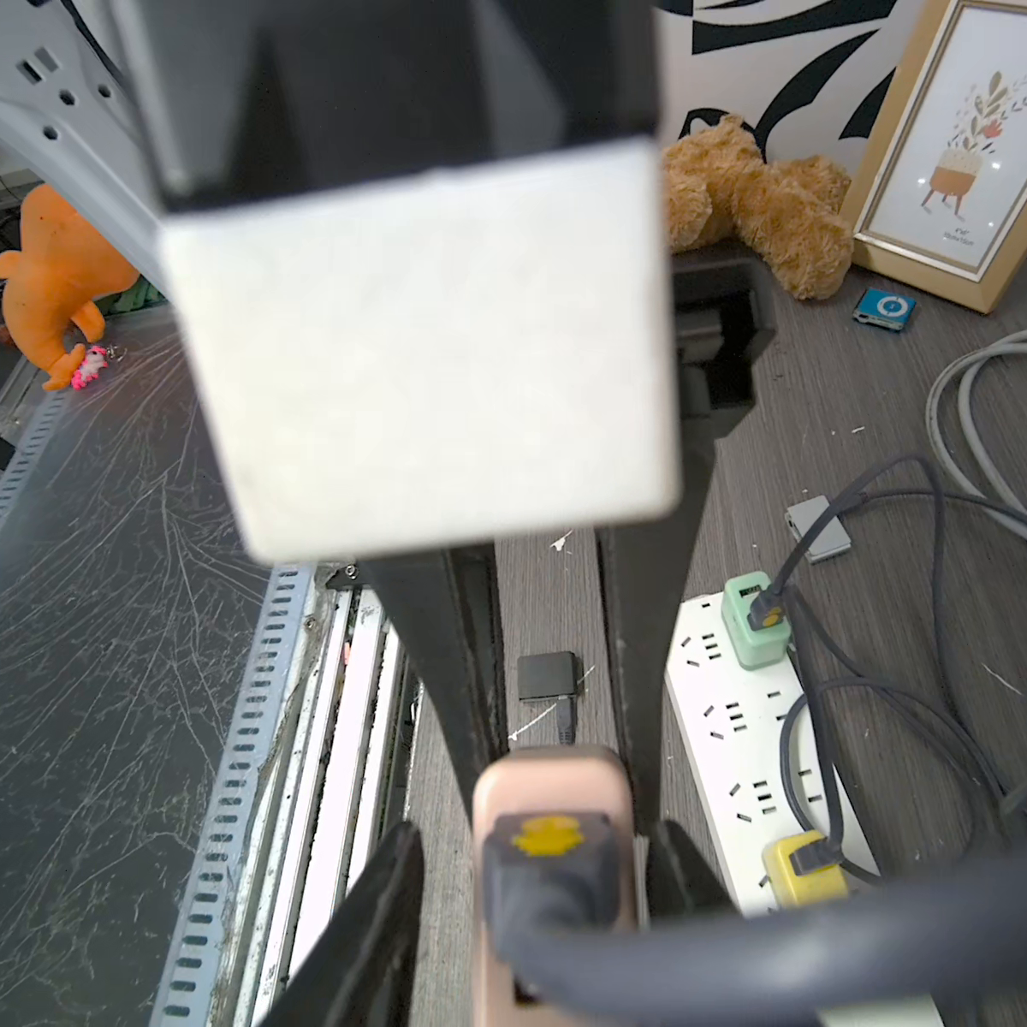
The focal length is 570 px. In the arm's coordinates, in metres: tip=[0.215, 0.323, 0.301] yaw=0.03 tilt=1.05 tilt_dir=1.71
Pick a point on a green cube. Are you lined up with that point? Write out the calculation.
Green cube: at (755, 620)
Where the gripper would land if lowered vertically: (547, 846)
Error right in the picture ~ 0.076 m
Error up in the picture ~ 0.118 m
Picture right, in the arm's axes = (cos(yaw), sin(yaw)) = (cos(0.03), sin(0.03)) = (1.000, 0.030)
Picture up, in the arm's axes = (-sin(yaw), cos(yaw)) = (-0.030, 1.000)
Move = error right * picture right + error up * picture up = 0.076 * (1.000, 0.030) + 0.118 * (-0.030, 1.000) = (0.072, 0.120) m
New position = tip + move = (0.215, 0.323) + (0.072, 0.120) = (0.287, 0.443) m
Distance to move = sqrt(0.072**2 + 0.120**2) = 0.140 m
Lined up (within 0.02 m)? 0.140 >= 0.02, so no
